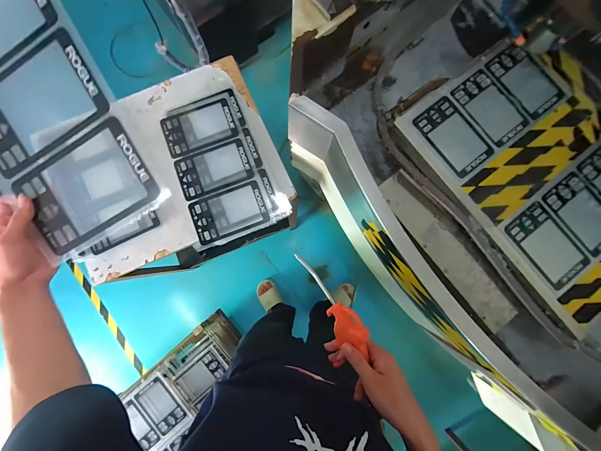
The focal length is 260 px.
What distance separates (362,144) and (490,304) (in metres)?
0.57

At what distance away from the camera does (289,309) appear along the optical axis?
1.28 metres

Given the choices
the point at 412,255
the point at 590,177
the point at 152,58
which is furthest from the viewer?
the point at 152,58

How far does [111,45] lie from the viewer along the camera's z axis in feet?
4.85

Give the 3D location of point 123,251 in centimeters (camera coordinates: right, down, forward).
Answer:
(-49.6, 7.2, 71.7)

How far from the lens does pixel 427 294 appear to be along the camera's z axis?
475 millimetres

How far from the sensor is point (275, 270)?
146.5 cm

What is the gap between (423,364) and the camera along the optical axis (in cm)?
130.1

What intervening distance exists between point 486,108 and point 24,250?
0.99 meters

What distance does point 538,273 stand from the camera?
2.009 feet

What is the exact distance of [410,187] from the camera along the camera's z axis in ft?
2.28

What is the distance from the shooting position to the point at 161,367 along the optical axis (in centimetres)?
107.7

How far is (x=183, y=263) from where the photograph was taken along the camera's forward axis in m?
1.27

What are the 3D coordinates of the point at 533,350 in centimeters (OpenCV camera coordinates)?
(66.5, 35.6, 73.4)

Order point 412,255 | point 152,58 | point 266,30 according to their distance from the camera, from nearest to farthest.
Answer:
1. point 412,255
2. point 266,30
3. point 152,58

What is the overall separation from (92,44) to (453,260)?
2.09 meters

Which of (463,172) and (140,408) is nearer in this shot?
(463,172)

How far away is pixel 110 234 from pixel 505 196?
104.9cm

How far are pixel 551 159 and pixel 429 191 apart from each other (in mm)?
326

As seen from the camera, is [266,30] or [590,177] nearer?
[590,177]

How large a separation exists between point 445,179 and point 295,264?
966mm

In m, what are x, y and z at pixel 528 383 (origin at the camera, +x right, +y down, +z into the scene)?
(0.401, 0.278, 0.451)

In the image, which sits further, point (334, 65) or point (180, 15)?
point (180, 15)
